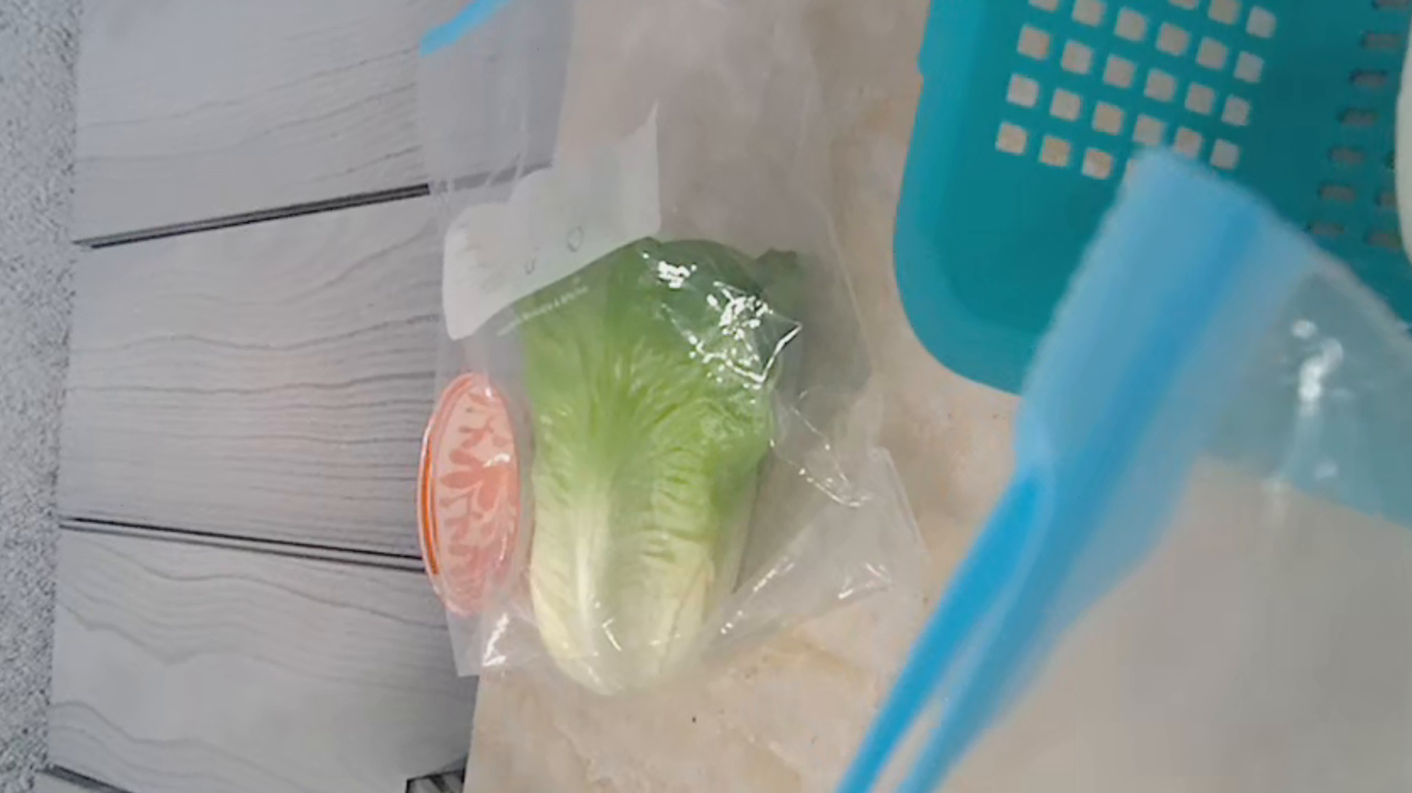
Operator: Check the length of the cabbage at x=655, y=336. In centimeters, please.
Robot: roughly 15.8 cm
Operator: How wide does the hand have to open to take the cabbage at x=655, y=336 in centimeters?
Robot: roughly 8.9 cm
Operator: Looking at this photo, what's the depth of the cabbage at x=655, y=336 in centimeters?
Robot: roughly 39.9 cm
